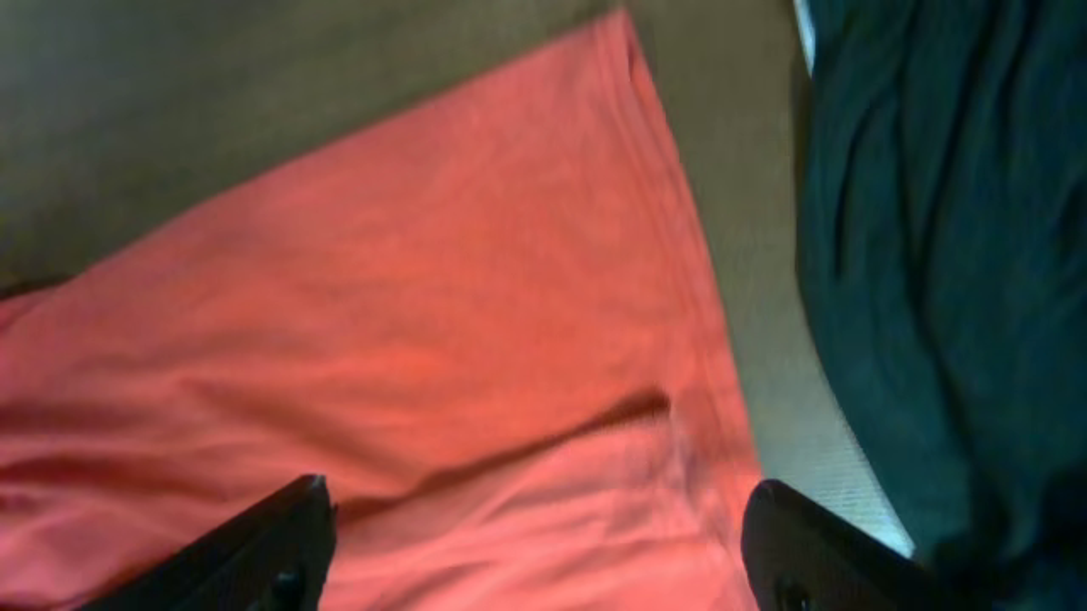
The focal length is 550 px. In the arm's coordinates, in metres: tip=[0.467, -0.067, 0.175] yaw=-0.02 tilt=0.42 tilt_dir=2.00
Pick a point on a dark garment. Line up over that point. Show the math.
Dark garment: at (945, 196)
Where the gripper would land: (610, 354)
Error right in the image ≈ 0.141 m
Error up in the image ≈ 0.075 m
Image right, in the arm's axes = (cos(yaw), sin(yaw)) = (cos(-0.02), sin(-0.02)) = (1.000, -0.020)
Image up, in the arm's axes = (-sin(yaw), cos(yaw)) = (0.020, 1.000)
Move = error right · image right + error up · image up = 0.141 · (1.000, -0.020) + 0.075 · (0.020, 1.000) = (0.142, 0.072) m
Goal = tip + move = (0.467, -0.067) + (0.142, 0.072) = (0.609, 0.005) m
Length of the move = √(0.142² + 0.072²) = 0.159 m
Already lined up (within 0.02 m)? 0.159 ≥ 0.02, so no
